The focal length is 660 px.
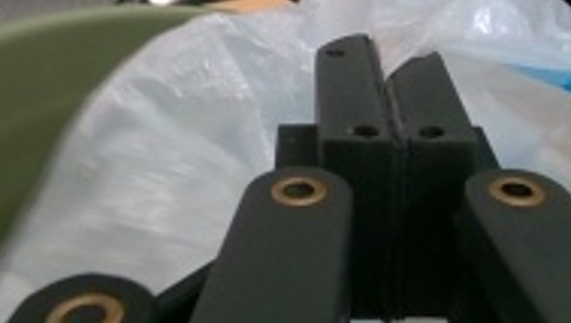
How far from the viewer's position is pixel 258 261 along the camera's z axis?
66 millimetres

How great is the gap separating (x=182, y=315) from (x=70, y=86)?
0.174 meters

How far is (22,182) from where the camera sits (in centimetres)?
22.6

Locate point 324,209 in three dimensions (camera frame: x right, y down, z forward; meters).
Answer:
(0.004, 0.005, 0.074)

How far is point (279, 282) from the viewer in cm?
6.3

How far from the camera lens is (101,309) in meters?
0.063

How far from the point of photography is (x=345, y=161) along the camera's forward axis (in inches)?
3.37

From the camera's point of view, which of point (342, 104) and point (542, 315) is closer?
point (542, 315)

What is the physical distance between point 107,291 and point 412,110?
0.160 ft

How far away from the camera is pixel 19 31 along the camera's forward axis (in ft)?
0.663

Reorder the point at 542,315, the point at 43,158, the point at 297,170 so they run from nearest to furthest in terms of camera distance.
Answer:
the point at 542,315 → the point at 297,170 → the point at 43,158

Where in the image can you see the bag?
(188, 128)

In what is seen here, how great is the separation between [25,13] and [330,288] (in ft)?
5.738

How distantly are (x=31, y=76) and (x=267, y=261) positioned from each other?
0.170 m

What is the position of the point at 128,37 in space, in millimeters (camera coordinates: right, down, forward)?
(-55, -44, 232)

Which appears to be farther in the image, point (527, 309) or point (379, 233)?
point (379, 233)

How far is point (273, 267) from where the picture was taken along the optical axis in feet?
0.213

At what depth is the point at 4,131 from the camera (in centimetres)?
21.2
